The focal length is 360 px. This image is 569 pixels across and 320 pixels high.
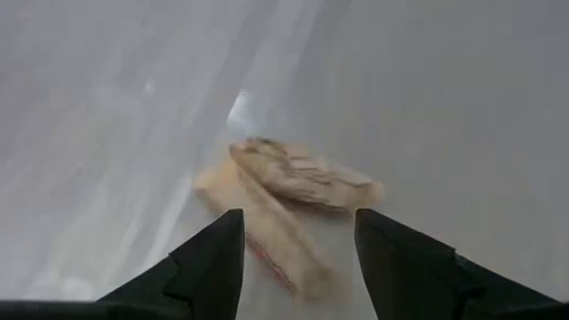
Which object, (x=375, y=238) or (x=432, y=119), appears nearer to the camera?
(x=375, y=238)

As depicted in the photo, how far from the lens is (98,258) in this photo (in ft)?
0.533

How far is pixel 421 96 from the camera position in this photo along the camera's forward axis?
0.788ft

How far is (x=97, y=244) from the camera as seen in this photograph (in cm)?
16.5

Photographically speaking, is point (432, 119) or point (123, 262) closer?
point (123, 262)

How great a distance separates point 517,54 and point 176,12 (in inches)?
9.67

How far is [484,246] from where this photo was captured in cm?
20.4

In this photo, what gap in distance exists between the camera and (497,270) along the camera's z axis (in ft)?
0.654

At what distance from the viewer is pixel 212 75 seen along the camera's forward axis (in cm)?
21.6

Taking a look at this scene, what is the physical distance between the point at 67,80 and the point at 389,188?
0.191 m

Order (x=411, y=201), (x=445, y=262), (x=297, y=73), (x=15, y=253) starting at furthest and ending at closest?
(x=297, y=73) → (x=411, y=201) → (x=15, y=253) → (x=445, y=262)

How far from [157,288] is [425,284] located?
49 millimetres

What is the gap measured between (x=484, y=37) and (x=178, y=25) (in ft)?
0.725

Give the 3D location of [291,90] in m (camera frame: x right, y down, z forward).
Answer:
(0.004, -0.042, 0.222)

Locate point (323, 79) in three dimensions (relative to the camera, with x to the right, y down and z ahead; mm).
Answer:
(24, -50, 230)

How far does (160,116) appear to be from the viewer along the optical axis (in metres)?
0.198

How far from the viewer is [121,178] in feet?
0.590

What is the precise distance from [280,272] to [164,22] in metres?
0.167

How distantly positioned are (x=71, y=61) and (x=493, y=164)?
260mm

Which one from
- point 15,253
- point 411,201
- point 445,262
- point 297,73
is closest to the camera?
point 445,262

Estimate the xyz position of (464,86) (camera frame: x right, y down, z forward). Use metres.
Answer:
(0.122, -0.050, 0.251)

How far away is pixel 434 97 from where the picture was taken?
24.2cm

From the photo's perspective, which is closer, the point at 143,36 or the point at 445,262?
the point at 445,262
